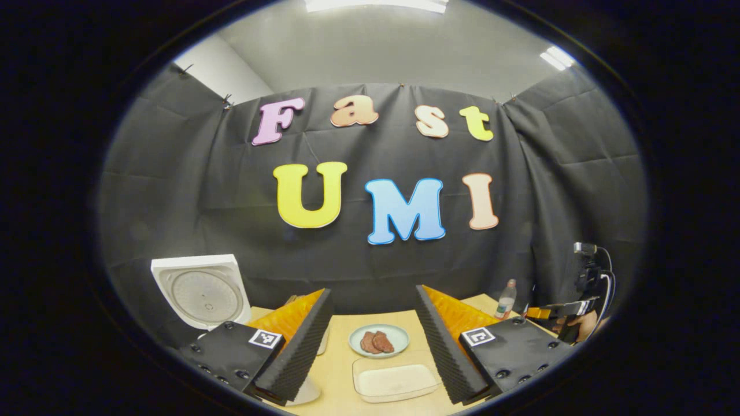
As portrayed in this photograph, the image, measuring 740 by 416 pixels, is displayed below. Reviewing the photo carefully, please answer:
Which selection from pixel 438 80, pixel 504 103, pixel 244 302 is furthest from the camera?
pixel 438 80

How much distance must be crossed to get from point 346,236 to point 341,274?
212mm

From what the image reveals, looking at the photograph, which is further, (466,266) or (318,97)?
(318,97)

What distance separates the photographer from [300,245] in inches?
31.75

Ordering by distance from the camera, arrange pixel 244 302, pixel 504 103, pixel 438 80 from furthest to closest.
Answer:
pixel 438 80 > pixel 504 103 > pixel 244 302

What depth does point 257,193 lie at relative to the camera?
0.802m

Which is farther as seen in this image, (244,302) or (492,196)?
(492,196)

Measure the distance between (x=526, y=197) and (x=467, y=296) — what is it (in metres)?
0.660

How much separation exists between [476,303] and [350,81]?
2.789 meters

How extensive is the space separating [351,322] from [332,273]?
0.937ft

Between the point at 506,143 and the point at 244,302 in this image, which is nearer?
the point at 244,302

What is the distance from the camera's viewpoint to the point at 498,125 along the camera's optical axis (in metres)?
0.795

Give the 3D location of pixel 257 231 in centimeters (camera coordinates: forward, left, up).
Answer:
(78.5, 56.0, -12.3)

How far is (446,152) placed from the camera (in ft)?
2.770

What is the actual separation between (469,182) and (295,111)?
1.064 meters

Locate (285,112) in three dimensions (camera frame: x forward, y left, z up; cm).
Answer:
(87.0, 50.5, 65.6)

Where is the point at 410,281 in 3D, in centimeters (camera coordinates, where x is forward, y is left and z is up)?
(82.3, -19.2, -39.6)

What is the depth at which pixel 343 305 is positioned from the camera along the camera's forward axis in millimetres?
805

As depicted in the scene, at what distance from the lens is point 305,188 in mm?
847

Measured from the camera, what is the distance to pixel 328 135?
86.9 cm

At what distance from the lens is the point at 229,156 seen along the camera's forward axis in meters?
0.805

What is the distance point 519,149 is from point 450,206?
0.588 meters

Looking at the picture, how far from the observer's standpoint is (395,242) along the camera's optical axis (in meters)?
0.837
